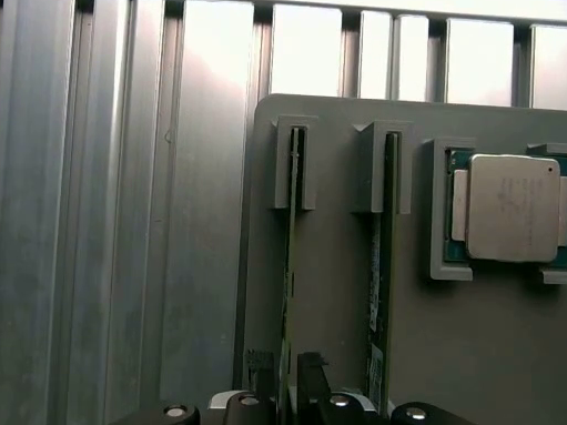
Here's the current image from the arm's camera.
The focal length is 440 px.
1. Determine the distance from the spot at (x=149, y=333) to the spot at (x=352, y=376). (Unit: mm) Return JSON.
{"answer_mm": 89}
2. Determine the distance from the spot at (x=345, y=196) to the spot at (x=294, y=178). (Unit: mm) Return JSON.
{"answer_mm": 34}
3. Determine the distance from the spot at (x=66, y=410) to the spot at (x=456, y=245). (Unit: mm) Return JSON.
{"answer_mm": 179}
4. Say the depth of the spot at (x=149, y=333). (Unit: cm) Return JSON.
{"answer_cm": 19}
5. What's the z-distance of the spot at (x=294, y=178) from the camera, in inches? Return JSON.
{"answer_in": 6}
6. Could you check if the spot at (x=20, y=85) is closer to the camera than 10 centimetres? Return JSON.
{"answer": false}
